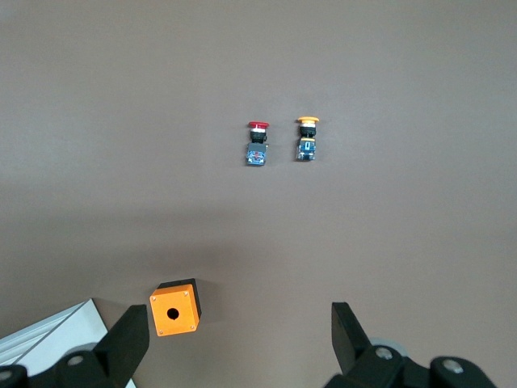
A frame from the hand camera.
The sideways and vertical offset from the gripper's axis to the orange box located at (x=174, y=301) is 14.0 cm to the left and 17.6 cm down.
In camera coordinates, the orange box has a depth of 56.1 cm.
